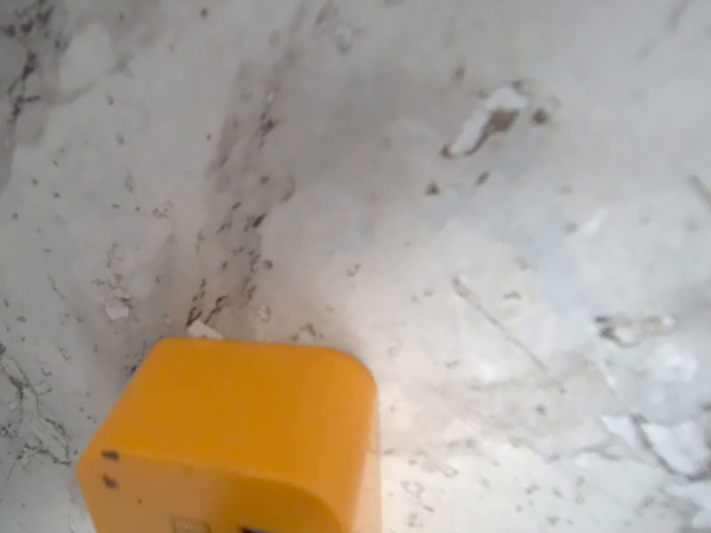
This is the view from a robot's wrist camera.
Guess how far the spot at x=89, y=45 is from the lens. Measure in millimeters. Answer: 84 millimeters
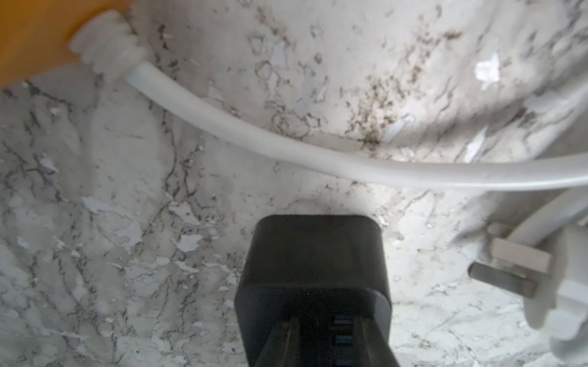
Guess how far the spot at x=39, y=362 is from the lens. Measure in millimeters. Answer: 207 millimeters
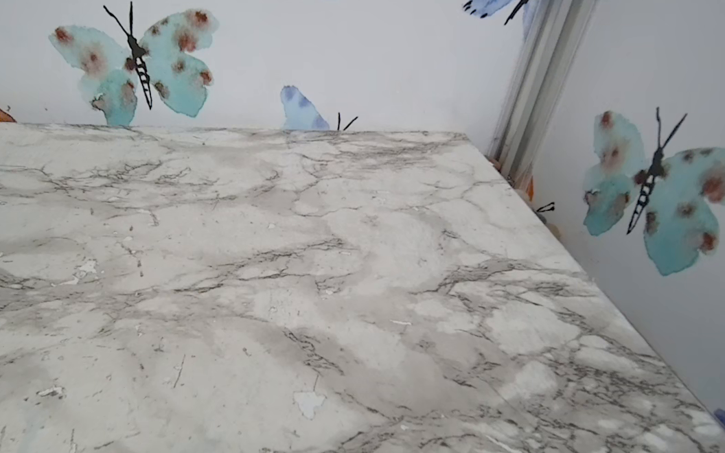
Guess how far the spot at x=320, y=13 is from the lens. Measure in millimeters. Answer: 444 millimeters
